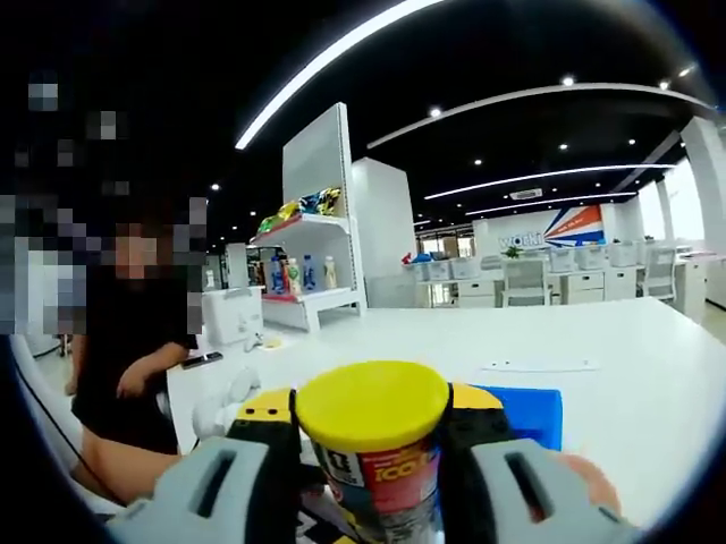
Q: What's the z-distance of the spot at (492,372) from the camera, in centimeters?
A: around 45.3 centimeters
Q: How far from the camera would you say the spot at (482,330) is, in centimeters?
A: around 74.6 centimeters
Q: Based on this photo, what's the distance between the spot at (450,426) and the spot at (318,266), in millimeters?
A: around 1329 millimeters
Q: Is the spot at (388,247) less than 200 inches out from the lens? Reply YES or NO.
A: YES
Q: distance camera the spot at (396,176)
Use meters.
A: around 3.495 meters
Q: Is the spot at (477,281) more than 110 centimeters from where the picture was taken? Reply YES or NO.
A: YES
